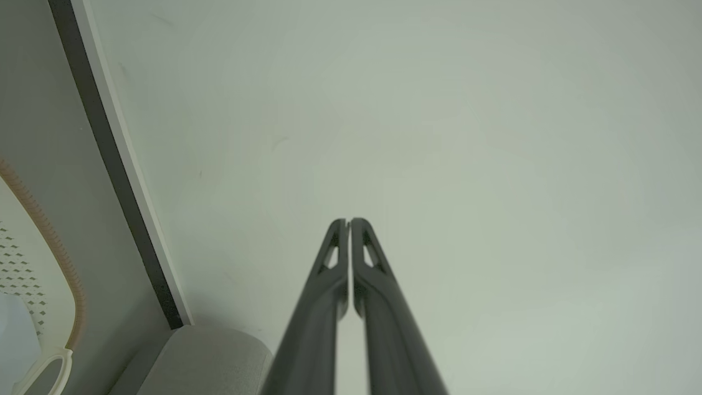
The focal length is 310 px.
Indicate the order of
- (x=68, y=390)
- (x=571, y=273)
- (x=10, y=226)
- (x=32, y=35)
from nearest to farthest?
(x=10, y=226), (x=32, y=35), (x=68, y=390), (x=571, y=273)

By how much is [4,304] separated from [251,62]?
499 millimetres

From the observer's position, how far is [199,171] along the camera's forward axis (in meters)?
0.616

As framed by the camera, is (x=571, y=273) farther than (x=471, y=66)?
Yes

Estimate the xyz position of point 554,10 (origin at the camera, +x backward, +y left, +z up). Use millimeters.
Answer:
(-488, -326, 300)

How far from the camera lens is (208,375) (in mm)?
586

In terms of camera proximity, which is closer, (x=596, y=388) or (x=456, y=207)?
(x=456, y=207)

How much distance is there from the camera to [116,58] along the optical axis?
513 mm

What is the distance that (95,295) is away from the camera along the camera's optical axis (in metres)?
0.573

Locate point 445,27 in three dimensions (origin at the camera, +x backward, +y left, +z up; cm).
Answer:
(-50.2, -15.4, 27.8)

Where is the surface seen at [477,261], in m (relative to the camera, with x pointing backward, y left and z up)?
(-0.725, -0.300, -0.152)

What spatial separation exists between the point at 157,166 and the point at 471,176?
0.646 meters

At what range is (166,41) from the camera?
0.502 m

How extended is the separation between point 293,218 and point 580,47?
616 millimetres

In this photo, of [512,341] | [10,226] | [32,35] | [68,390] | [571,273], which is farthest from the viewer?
[512,341]

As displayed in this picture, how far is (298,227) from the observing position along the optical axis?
68.1 cm

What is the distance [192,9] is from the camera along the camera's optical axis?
48.1 centimetres

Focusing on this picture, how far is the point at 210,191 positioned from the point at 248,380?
40.3cm

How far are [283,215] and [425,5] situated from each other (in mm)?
475

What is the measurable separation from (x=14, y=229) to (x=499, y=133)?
74.4 centimetres

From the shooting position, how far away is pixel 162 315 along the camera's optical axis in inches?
31.41

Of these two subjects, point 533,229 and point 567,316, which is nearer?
point 533,229

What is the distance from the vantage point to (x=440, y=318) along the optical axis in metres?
0.818
